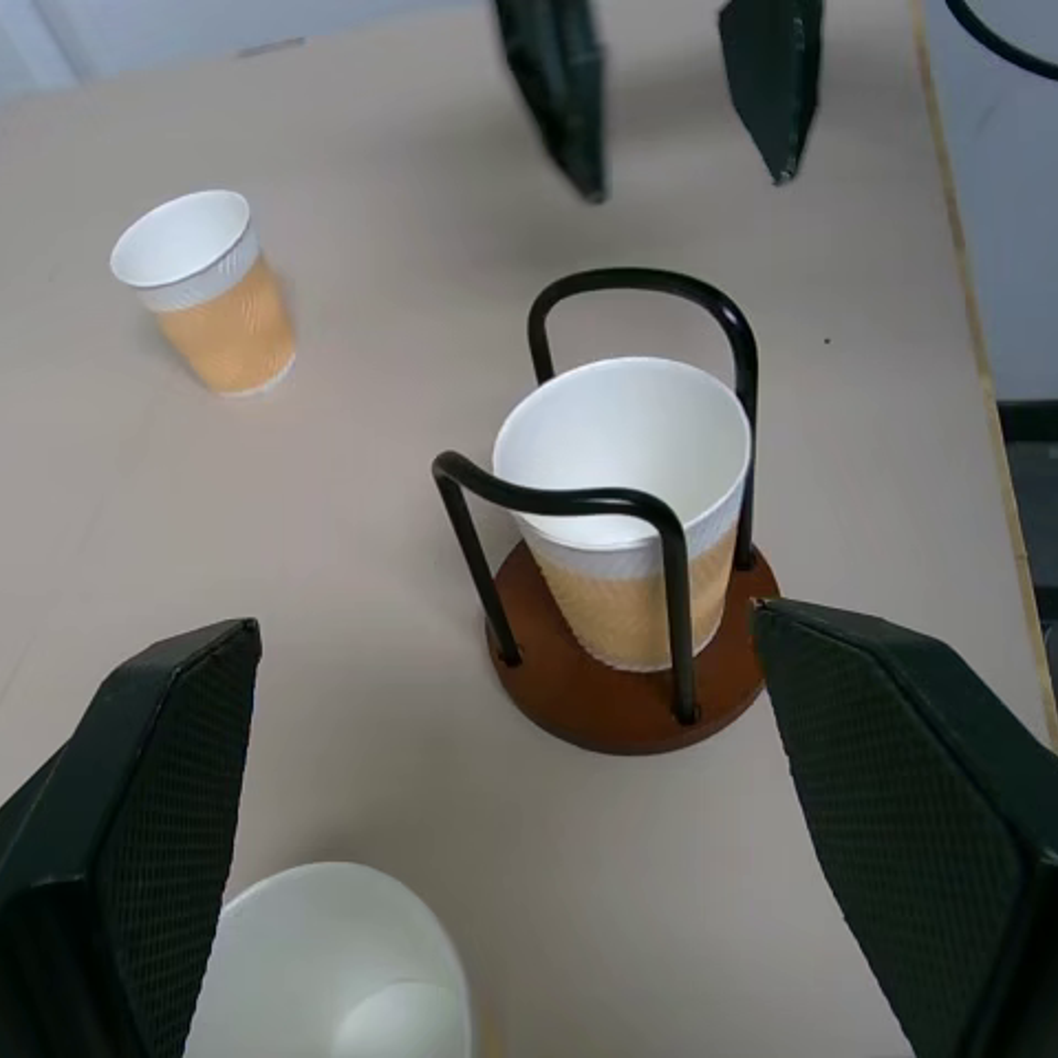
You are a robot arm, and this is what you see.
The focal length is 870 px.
(1) A hand reaching in from which edge of the photo is more likely to knock the cup, right or left?
Solution: Left.
(2) Would pulling the cup to the left bring it closer to the centre of the photo?
Solution: No.
